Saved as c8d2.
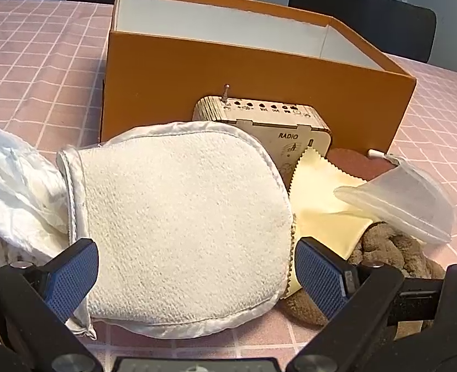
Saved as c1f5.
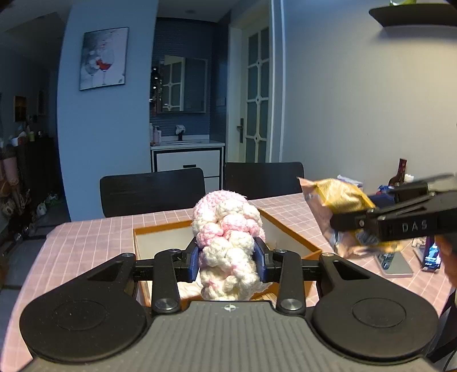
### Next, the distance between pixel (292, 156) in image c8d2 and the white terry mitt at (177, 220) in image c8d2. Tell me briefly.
approx 14.8cm

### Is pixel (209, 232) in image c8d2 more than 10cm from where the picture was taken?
Yes

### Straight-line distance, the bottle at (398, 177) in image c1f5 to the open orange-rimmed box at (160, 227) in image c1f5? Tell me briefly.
About 83.8cm apart.

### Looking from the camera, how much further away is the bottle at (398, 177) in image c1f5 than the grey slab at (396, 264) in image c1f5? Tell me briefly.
By about 22.9cm.

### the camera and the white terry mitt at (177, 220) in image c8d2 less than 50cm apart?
Yes

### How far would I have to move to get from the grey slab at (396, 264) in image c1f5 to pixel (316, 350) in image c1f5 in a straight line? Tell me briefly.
58.1cm or so.

